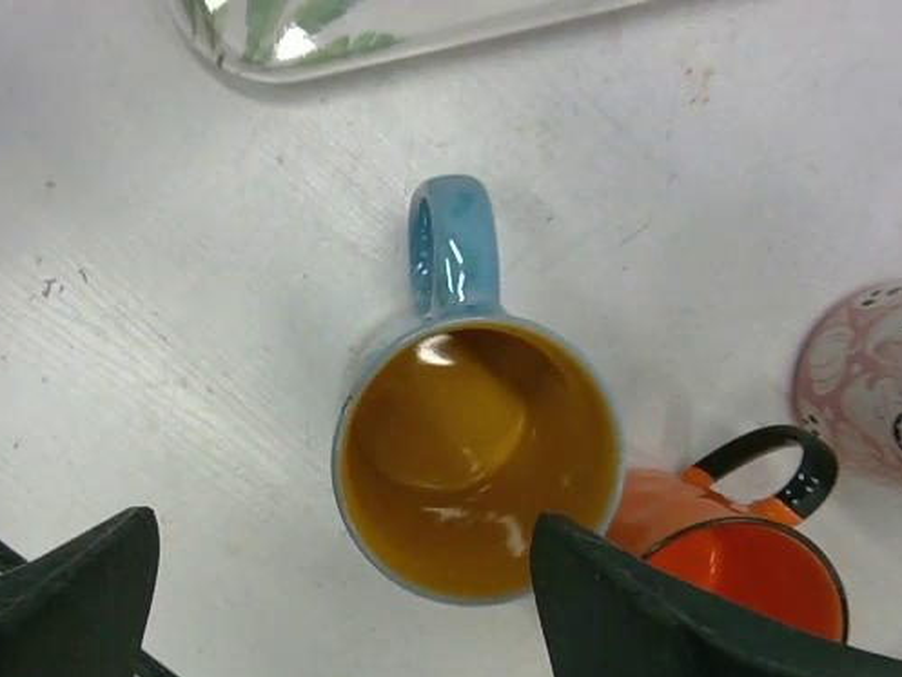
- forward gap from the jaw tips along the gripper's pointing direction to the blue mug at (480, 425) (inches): 4.7
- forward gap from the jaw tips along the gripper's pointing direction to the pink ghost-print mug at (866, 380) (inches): 4.1
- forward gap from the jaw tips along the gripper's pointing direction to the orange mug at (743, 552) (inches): 2.8
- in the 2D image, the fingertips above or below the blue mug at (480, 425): below
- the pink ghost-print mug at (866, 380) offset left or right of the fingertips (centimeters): right: 19.3
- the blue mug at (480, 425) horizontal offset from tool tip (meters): right: 0.056
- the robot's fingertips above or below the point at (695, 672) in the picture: above
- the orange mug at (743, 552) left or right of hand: right
